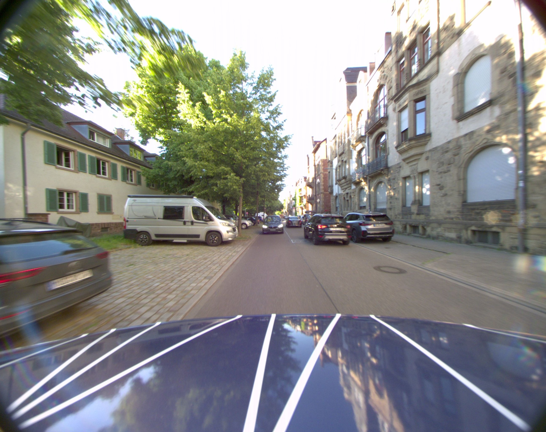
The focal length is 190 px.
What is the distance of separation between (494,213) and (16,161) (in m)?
22.0

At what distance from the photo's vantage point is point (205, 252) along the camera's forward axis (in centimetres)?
862

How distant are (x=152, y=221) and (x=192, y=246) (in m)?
2.23

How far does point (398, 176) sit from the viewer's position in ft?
41.2

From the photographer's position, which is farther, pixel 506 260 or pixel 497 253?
pixel 497 253

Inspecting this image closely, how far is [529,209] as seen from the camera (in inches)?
239

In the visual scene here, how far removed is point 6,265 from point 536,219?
11.7 m

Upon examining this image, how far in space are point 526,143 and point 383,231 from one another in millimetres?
5144

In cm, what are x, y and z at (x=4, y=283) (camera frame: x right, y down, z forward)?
(-282, 68, 201)

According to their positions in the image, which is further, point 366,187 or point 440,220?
point 366,187

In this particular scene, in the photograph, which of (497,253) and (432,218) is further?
(432,218)

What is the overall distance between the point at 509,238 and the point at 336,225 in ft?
18.4

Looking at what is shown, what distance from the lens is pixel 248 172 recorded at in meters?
11.3

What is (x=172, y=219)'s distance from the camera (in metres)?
10.2

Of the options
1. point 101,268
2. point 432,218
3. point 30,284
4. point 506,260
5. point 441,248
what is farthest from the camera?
point 432,218

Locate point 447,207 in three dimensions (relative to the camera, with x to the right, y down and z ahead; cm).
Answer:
(813, -51, 899)

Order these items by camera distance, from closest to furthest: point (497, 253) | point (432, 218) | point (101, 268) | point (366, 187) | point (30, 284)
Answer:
point (30, 284)
point (101, 268)
point (497, 253)
point (432, 218)
point (366, 187)

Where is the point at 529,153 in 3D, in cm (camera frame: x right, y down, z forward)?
(806, -205, 606)

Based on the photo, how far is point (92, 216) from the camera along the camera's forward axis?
1413cm

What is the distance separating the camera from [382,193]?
14942 millimetres

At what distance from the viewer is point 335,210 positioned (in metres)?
26.4

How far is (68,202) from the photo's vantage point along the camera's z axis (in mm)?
13366

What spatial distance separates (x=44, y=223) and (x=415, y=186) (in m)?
20.2
